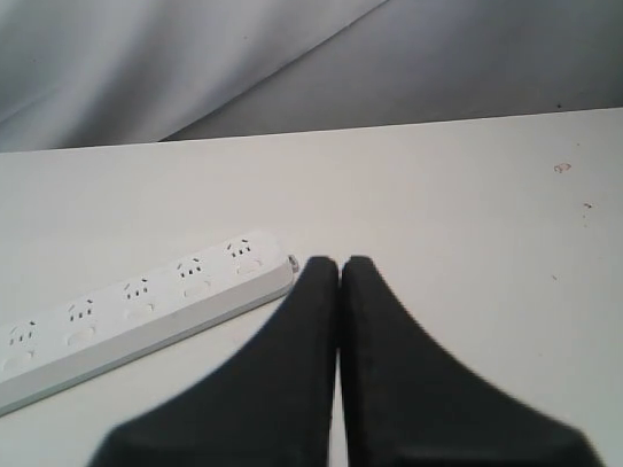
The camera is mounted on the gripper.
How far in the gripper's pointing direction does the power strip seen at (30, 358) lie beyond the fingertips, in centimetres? About 23.2 centimetres, forward only.
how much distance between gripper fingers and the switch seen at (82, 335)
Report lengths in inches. About 14.2 inches straight-line.
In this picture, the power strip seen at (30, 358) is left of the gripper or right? Left, that's it.
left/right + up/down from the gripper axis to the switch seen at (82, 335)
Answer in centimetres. Shift 18.1 centimetres left and 18.6 centimetres down.
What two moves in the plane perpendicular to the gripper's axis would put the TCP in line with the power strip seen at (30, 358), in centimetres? Shift 21.2 centimetres left and 19.3 centimetres down.
